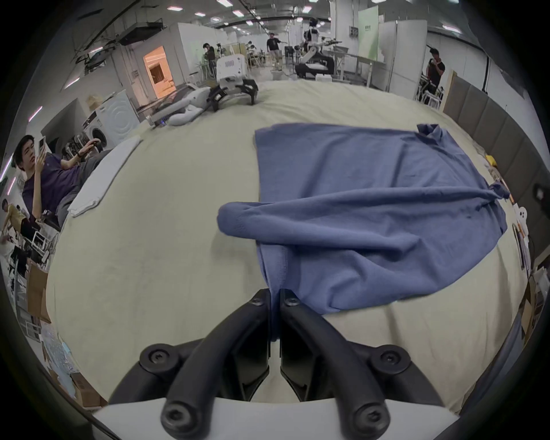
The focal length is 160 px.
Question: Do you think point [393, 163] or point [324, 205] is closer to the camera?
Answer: The nearer one is point [324, 205].

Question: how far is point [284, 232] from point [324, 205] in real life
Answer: ~61 mm

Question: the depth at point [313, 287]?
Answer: It's roughly 150 mm from the lens.

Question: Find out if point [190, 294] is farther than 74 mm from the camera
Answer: yes

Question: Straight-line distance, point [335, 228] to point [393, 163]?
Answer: About 191 mm apart.

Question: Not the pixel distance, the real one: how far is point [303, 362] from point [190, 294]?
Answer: Best guess: 151 mm.

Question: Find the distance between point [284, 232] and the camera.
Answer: 161 mm or so.

